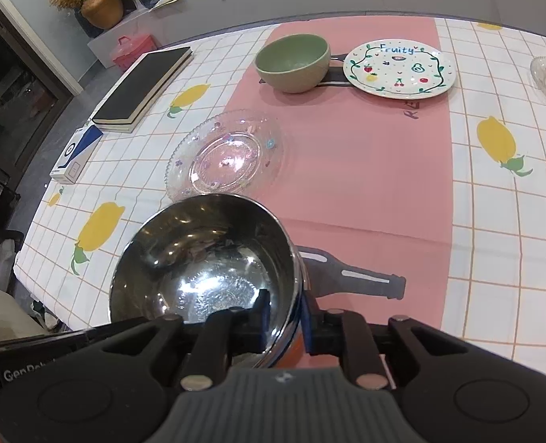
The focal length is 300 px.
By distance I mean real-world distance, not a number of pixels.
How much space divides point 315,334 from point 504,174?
26.4 centimetres

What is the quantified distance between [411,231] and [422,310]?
6.9 centimetres

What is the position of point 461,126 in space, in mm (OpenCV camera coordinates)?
(201, -104, 263)

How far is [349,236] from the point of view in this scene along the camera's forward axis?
0.252 m

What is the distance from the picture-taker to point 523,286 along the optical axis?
177 mm

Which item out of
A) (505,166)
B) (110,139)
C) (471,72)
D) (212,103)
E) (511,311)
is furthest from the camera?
(110,139)

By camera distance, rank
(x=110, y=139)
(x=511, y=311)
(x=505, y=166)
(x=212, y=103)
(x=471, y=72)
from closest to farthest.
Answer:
(x=511, y=311) → (x=505, y=166) → (x=471, y=72) → (x=212, y=103) → (x=110, y=139)

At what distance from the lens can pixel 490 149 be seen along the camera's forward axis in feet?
0.786

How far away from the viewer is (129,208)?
36.5 cm

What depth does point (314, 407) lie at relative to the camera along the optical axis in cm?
4.8

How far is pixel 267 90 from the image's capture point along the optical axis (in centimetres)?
38.1

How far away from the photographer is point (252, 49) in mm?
457

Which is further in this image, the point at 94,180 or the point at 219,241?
the point at 94,180

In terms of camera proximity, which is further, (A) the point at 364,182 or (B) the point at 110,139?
(B) the point at 110,139

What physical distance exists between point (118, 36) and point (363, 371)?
233.6cm

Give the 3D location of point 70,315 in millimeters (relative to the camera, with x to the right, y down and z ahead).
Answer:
(-275, 125, 320)

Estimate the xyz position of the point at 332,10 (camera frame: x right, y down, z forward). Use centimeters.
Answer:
(28.1, -104.8, 119.2)

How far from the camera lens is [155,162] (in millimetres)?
390

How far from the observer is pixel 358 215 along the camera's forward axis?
25.8cm

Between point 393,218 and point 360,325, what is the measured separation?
0.181 m

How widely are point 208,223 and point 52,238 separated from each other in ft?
1.347

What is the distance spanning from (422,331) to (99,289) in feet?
1.183

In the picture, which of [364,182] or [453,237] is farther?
[364,182]
